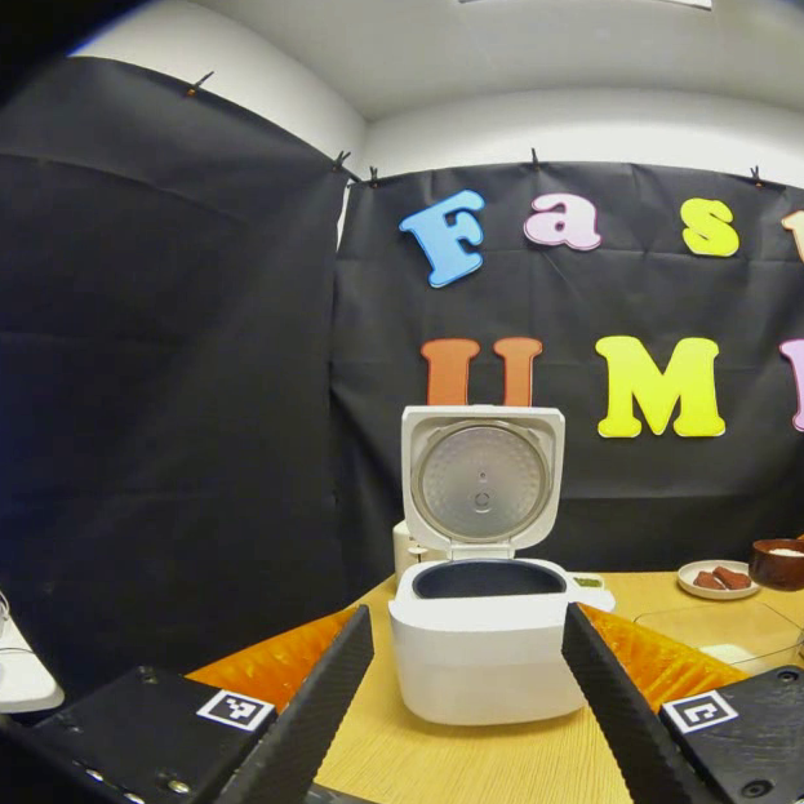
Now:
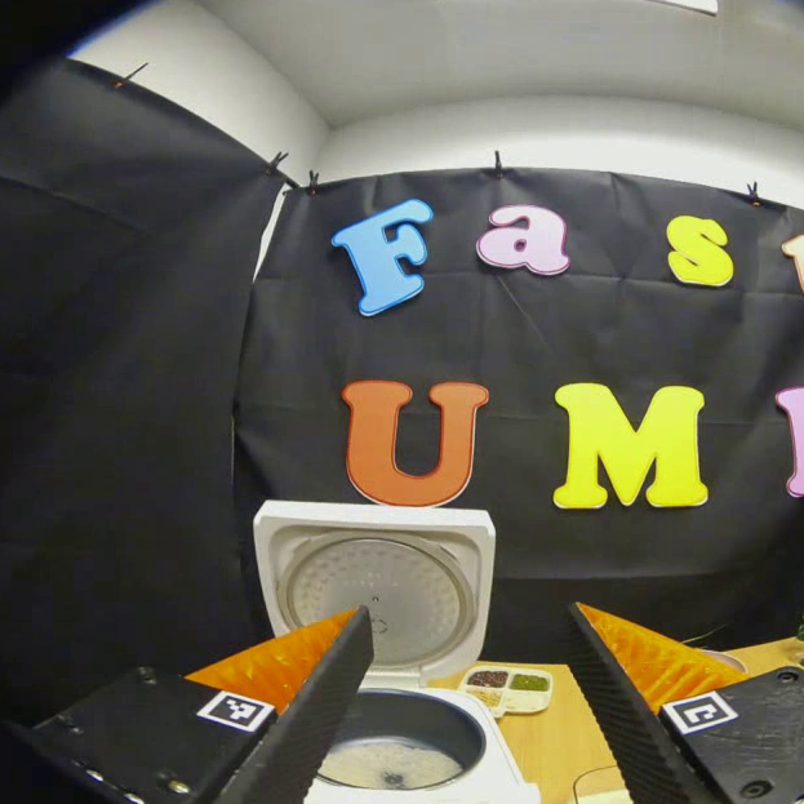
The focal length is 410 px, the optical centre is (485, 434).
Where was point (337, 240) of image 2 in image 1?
[404, 226]
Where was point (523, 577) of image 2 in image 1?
[575, 497]
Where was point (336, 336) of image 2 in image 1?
[411, 304]
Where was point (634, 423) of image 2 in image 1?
[661, 368]
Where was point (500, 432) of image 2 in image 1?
[551, 377]
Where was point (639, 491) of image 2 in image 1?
[667, 423]
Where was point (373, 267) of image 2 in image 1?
[438, 248]
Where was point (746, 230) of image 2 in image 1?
[750, 208]
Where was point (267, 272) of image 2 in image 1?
[345, 253]
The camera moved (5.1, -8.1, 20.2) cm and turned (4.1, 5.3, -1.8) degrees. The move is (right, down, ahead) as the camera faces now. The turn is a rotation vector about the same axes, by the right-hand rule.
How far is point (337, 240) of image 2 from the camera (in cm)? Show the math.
Match in image 1: (404, 226)
Lens distortion: too large to triangulate
Depth by eye: about 89.5 cm
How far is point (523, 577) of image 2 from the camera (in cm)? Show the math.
Match in image 1: (575, 497)
Lens distortion: too large to triangulate
Depth by eye: about 80.5 cm
